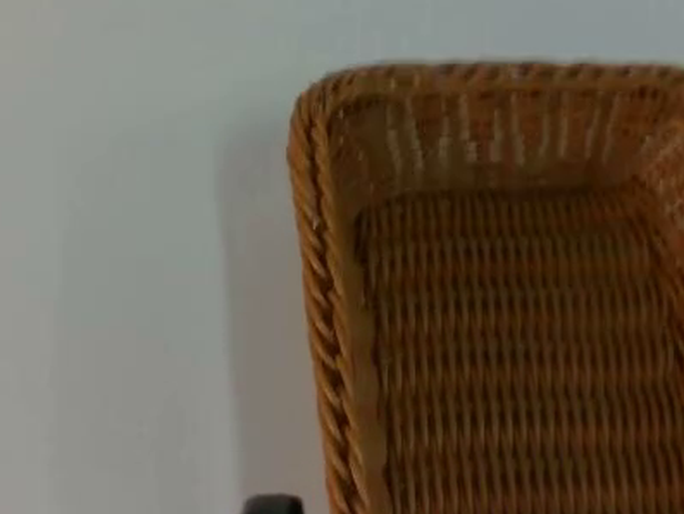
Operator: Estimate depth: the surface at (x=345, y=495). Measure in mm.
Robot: 327
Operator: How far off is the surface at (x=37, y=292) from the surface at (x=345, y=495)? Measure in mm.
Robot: 162
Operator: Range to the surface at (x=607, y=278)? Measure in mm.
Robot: 442
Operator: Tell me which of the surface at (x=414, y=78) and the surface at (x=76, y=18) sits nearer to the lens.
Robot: surface at (x=414, y=78)
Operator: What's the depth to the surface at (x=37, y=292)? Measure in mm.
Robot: 417
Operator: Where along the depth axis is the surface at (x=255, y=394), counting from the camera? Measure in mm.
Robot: 407
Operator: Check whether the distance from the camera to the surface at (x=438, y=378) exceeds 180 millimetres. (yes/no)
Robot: Yes.
